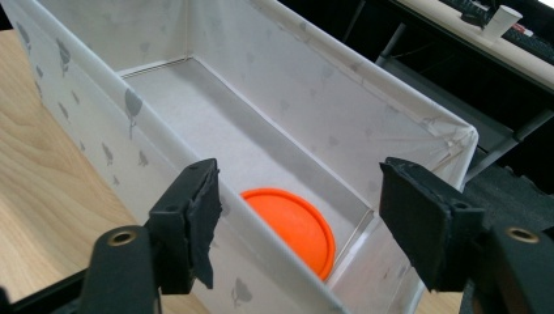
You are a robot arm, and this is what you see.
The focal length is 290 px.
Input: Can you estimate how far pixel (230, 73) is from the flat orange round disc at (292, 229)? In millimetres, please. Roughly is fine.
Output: 307
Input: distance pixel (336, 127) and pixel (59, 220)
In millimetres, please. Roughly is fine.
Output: 369
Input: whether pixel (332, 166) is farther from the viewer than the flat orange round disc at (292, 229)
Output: Yes
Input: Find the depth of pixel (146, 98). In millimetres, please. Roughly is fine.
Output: 455
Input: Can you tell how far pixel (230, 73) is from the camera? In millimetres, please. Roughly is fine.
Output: 520
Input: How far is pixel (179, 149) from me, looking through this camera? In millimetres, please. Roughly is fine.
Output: 181
